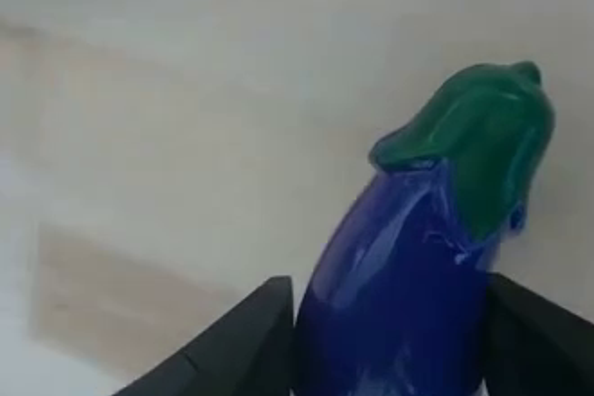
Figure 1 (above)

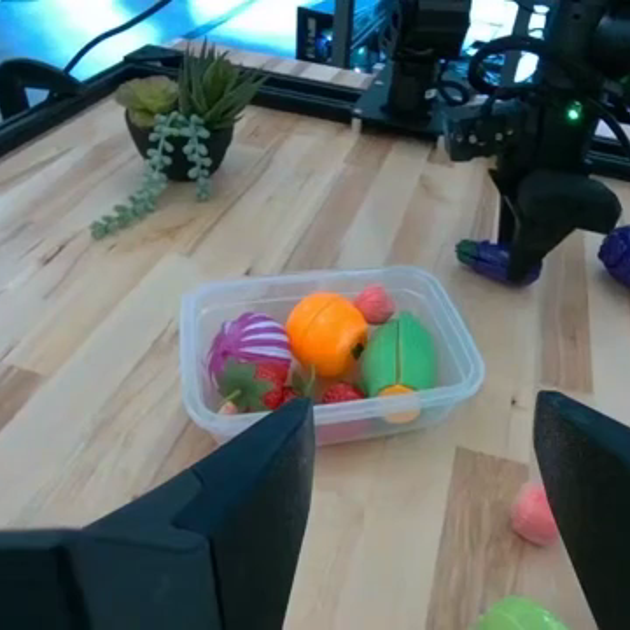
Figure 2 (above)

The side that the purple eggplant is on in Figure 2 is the right.
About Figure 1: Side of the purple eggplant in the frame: right.
